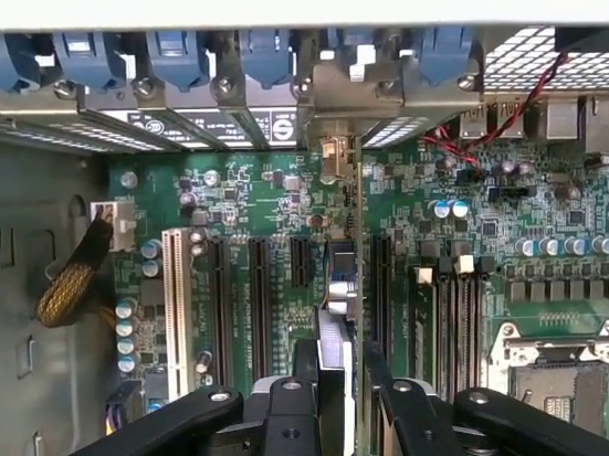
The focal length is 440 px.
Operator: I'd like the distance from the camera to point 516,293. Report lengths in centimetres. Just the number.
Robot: 21.9
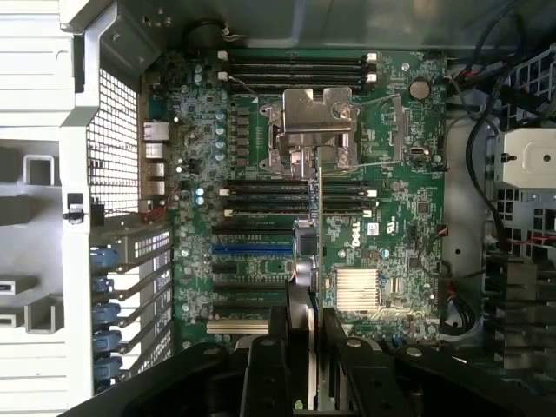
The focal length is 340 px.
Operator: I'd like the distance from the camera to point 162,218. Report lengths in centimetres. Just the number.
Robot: 34.7
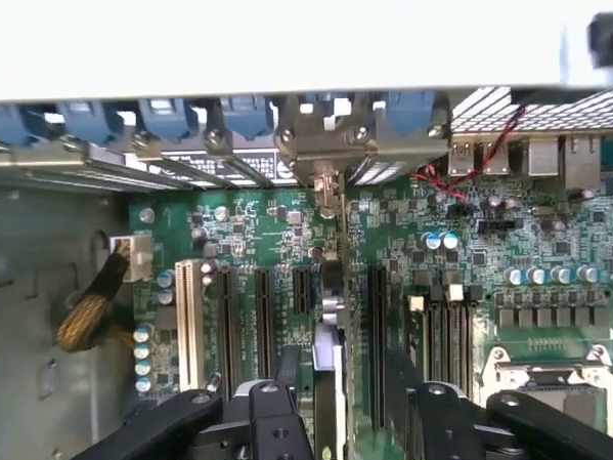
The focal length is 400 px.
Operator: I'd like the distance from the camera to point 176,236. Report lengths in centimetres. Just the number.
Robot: 22.5
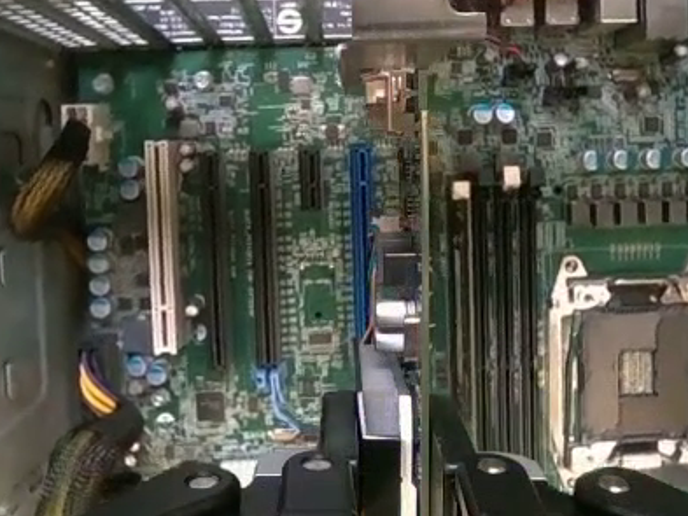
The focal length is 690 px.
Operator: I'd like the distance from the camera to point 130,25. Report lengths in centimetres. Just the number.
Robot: 23.3
